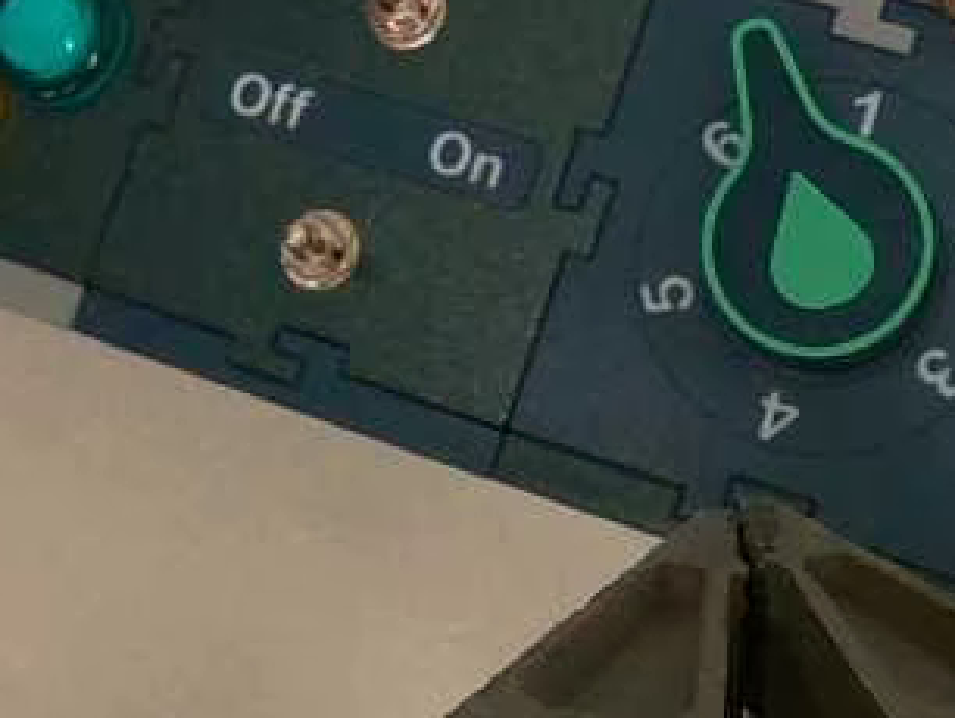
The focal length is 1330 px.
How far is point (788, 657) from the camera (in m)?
0.12
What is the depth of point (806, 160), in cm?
23.7
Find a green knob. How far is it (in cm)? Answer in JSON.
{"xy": [812, 232], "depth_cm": 23.3}
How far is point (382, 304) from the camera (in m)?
0.27
